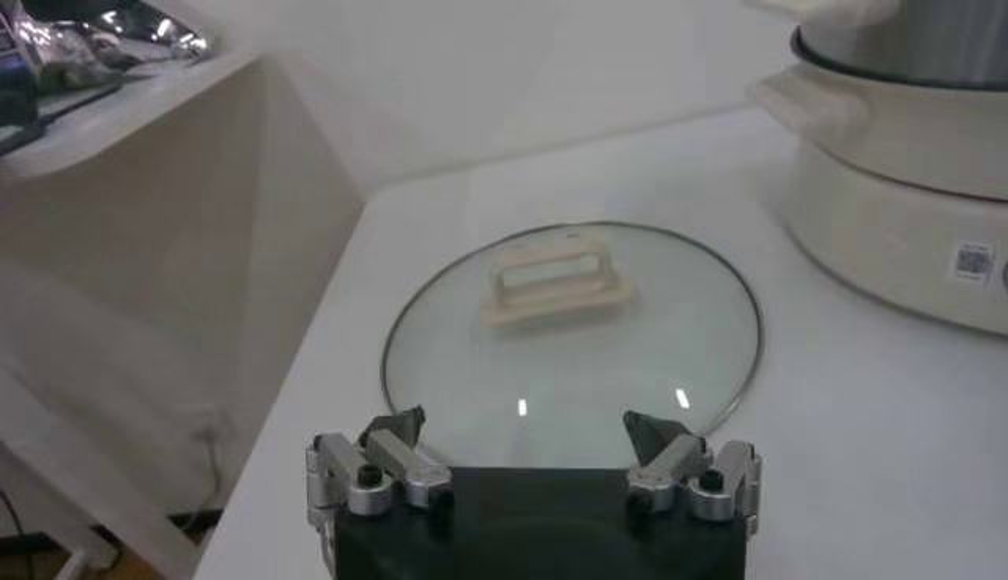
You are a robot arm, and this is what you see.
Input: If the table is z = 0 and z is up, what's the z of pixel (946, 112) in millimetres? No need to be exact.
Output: 136 millimeters.
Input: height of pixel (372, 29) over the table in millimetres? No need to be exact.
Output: 183 millimeters.
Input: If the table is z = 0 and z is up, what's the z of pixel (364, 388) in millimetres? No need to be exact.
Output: 0 millimeters.
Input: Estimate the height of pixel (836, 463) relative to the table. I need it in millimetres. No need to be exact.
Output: 0 millimeters.
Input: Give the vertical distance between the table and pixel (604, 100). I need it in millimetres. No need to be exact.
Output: 44 millimeters.
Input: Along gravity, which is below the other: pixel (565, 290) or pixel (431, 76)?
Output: Pixel (565, 290).
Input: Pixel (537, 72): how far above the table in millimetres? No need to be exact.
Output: 94 millimeters.
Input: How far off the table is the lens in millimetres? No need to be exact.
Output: 264 millimeters.
